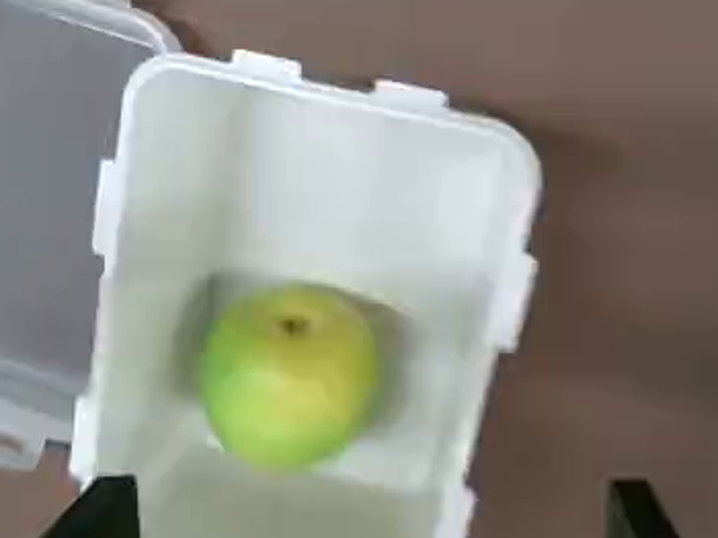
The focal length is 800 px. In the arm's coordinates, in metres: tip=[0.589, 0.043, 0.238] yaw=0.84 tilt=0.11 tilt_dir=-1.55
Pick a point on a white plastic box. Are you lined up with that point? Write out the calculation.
White plastic box: pixel (255, 175)
Spot straight below the gripper: (450, 240)
Error right in the image: about -0.095 m
Error up in the image: about 0.031 m
Image right, in the arm's axes = (cos(yaw), sin(yaw)) = (cos(0.84), sin(0.84)) = (0.667, 0.745)
Image up, in the arm's axes = (-sin(yaw), cos(yaw)) = (-0.745, 0.667)
Move = error right * image right + error up * image up = -0.095 * (0.667, 0.745) + 0.031 * (-0.745, 0.667) = (-0.086, -0.050) m
Target = tip + move = (0.589, 0.043) + (-0.086, -0.050) = (0.503, -0.007) m
Distance to move = sqrt((-0.086)^2 + (-0.050)^2) = 0.099 m
Lined up (within 0.02 m)? 0.099 >= 0.02, so no
